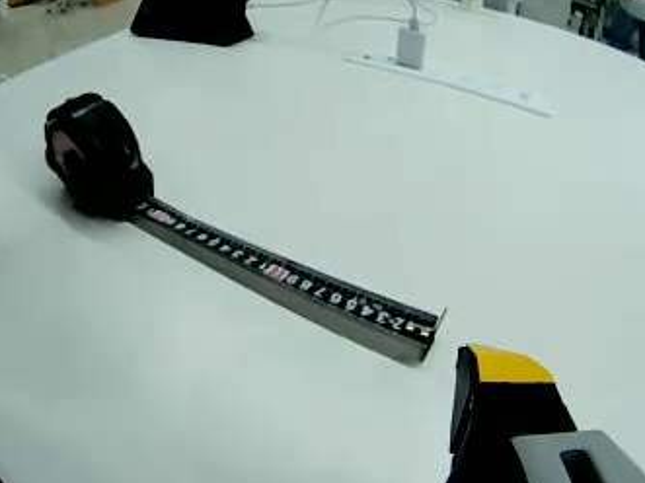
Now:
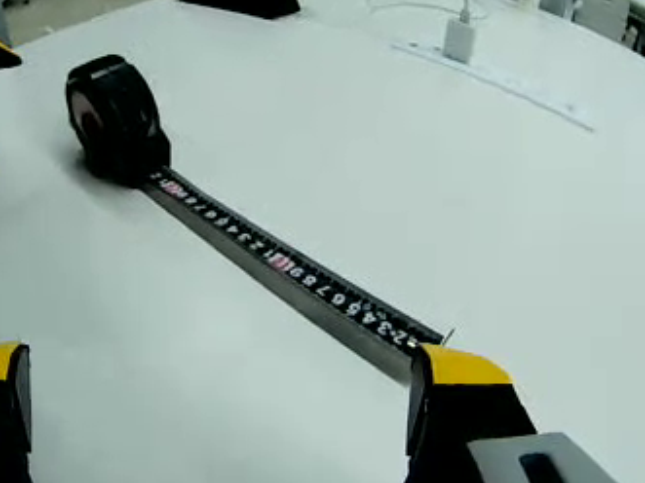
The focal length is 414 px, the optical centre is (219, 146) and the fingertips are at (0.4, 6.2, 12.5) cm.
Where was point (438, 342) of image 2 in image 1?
[434, 325]
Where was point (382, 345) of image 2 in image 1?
[384, 333]
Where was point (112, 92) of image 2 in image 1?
[94, 129]
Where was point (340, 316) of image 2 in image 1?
[339, 313]
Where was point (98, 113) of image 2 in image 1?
[81, 151]
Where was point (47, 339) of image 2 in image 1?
[48, 370]
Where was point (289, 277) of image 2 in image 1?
[286, 285]
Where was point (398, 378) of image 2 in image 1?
[404, 361]
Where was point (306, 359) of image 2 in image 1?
[309, 360]
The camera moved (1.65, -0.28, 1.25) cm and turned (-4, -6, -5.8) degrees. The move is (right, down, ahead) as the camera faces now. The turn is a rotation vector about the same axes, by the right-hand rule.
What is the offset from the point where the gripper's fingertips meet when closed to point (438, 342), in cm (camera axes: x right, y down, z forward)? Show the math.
Match in image 1: (434, 325)
Lens distortion: too large to triangulate
Depth ≈ 17.1 cm
Right of the camera ≈ 11.1 cm
Down from the camera ≈ 10.0 cm
From the fingertips = (right, down, depth) − fingertips = (11.1, 10.0, 17.1) − (0.4, 6.2, 12.5) = (10.7, 3.8, 4.6) cm
Would closing now pinch that exact spot? no
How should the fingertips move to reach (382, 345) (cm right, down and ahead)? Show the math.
Match in image 1: (384, 333)
Lens distortion: too large to triangulate
Depth ≈ 17.9 cm
Right of the camera ≈ 8.2 cm
Down from the camera ≈ 10.0 cm
From the fingertips = (right, down, depth) − fingertips = (8.2, 10.0, 17.9) − (0.4, 6.2, 12.5) = (7.8, 3.8, 5.4) cm
Would closing now pinch that exact spot? no
